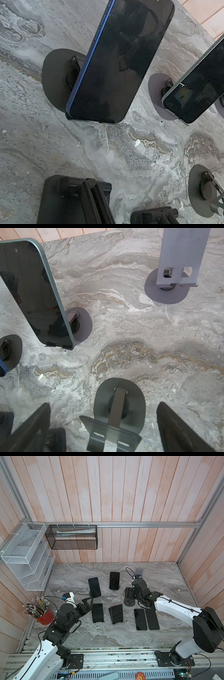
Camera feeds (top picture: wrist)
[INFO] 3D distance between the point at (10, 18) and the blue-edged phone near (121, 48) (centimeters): 12.8
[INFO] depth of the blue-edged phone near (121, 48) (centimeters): 24.3
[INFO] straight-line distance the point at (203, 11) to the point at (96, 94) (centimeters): 44.0
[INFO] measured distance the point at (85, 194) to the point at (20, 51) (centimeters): 15.6
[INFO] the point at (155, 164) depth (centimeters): 34.7
